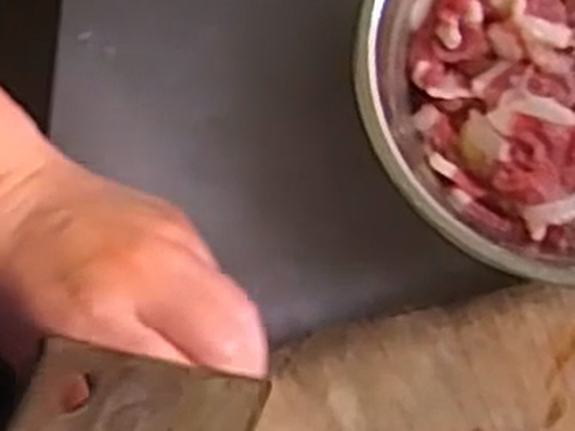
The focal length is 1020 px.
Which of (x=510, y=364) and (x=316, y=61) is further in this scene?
(x=316, y=61)

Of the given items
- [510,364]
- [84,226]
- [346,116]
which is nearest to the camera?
[84,226]

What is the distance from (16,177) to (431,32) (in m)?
0.187

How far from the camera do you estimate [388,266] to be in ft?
1.525

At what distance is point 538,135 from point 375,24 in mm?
86

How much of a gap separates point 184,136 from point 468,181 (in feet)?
0.461

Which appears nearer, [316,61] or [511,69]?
[511,69]

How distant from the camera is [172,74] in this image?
0.501m

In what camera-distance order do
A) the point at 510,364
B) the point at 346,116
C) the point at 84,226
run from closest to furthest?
the point at 84,226 → the point at 510,364 → the point at 346,116

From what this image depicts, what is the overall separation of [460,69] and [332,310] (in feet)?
0.406

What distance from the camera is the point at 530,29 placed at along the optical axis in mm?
436

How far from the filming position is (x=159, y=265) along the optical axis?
38.0 cm

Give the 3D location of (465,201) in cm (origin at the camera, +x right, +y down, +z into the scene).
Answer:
(7.8, -0.6, 44.5)

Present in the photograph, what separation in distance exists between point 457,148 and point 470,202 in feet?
0.083

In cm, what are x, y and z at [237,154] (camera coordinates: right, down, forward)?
(-2.4, -2.9, 49.1)

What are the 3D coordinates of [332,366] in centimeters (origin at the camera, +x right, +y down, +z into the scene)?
(1.9, 6.4, 43.4)

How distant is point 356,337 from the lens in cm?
43.7

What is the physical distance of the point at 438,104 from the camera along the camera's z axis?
45.5cm

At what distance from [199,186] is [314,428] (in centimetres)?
13.2

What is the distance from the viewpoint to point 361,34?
42.0cm

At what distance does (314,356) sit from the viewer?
17.18 inches

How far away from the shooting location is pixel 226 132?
19.47 inches
